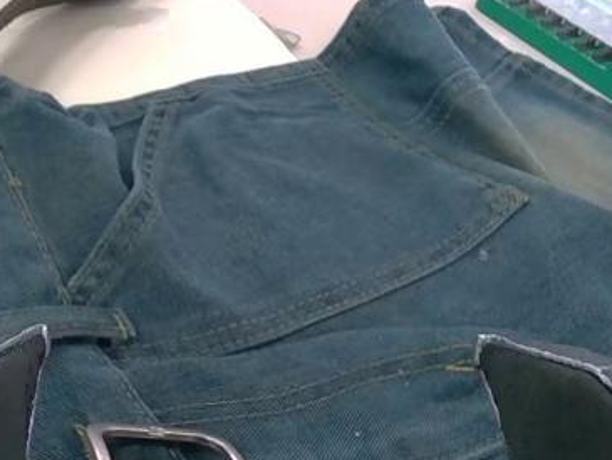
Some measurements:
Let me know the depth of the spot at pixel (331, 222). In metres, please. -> The spot at pixel (331, 222) sits about 0.279 m away.
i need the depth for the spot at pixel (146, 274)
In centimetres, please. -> Approximately 21.6 cm.
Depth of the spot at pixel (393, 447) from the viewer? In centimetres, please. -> Roughly 19.8 cm from the viewpoint.
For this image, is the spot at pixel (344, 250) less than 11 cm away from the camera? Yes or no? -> No
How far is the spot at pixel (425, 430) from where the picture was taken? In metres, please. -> Approximately 0.207 m.
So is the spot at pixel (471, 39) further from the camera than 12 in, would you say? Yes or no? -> Yes
